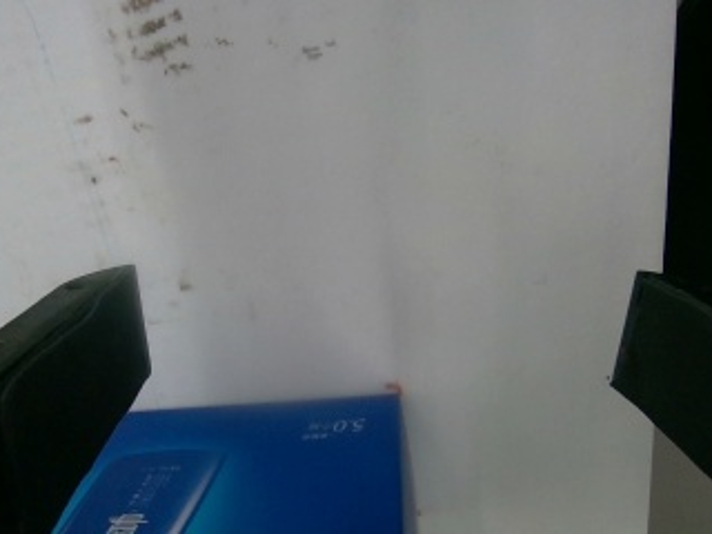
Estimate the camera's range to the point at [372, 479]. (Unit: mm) about 223mm
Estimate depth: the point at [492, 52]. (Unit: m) about 0.227m
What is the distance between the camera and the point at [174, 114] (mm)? about 243mm
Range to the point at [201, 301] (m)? about 0.277m
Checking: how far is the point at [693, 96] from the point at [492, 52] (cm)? about 20.5cm
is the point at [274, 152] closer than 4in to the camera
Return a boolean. false
